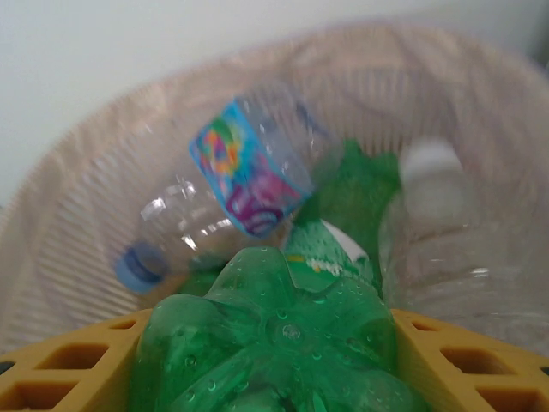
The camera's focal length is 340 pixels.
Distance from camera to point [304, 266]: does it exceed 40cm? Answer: No.
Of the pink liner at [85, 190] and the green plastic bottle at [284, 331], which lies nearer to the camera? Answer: green plastic bottle
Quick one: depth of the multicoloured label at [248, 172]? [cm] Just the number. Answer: 16.0
